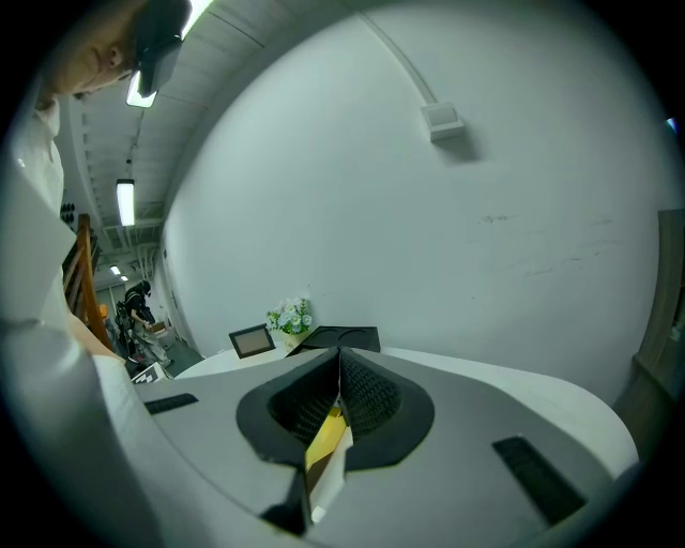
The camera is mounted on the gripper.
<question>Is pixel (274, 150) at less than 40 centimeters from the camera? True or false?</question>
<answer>false</answer>
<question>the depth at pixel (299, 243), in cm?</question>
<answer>~54.6 centimeters</answer>
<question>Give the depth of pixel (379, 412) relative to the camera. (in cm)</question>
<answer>~6.3 centimeters</answer>
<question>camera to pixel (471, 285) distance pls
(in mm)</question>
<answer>~337 millimeters</answer>
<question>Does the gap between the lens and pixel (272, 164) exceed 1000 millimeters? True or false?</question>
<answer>false</answer>
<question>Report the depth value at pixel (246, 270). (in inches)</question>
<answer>~28.5 inches</answer>
